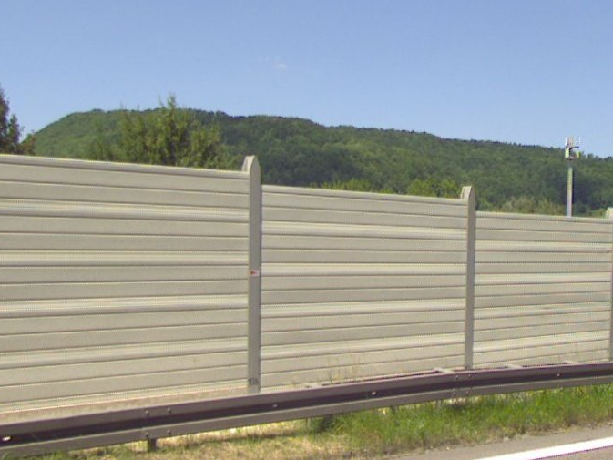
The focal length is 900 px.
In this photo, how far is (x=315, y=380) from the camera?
9.51m

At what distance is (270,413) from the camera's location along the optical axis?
874 centimetres

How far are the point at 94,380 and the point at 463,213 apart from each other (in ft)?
20.3

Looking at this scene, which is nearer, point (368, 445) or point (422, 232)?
point (368, 445)

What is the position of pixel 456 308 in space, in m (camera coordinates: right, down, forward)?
(2.24, 1.13, 13.36)

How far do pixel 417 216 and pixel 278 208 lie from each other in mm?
2483

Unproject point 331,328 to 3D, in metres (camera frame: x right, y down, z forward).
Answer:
(0.33, 1.25, 11.79)

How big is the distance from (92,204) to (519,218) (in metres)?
7.28

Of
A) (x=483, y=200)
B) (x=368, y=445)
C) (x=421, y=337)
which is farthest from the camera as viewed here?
(x=483, y=200)

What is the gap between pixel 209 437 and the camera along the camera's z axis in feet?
27.4

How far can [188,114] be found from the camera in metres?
37.9

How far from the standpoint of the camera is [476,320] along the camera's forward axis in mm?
13686

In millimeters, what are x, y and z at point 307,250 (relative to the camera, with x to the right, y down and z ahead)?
(17, 265, 11573)

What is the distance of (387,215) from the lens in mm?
12485

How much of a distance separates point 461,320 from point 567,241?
288 cm

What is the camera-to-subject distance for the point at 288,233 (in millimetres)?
11384

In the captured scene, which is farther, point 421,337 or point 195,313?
point 421,337

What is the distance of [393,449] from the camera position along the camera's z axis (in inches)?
352

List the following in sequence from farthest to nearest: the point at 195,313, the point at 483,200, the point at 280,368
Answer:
1. the point at 483,200
2. the point at 280,368
3. the point at 195,313

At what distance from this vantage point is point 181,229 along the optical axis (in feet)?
34.2

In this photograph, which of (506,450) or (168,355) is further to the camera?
(168,355)

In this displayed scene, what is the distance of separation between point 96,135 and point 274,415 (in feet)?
97.7

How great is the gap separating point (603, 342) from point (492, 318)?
3.12 metres
